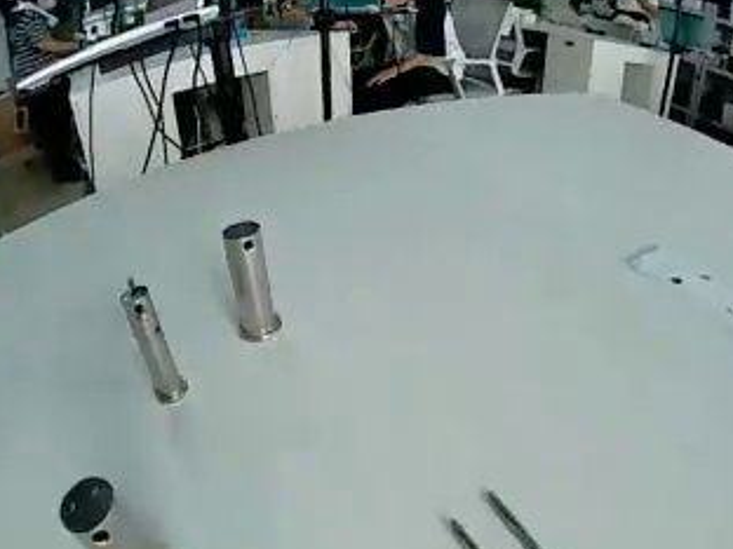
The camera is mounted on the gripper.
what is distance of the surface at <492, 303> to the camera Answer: 29.3 centimeters
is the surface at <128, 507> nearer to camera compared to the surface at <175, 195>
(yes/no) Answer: yes
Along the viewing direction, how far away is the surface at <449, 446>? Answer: 20.4 centimeters
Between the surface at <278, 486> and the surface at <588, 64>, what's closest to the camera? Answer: the surface at <278, 486>
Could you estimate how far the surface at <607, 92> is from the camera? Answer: 300.4 centimeters
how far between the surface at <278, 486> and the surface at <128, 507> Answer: 7.0 centimeters
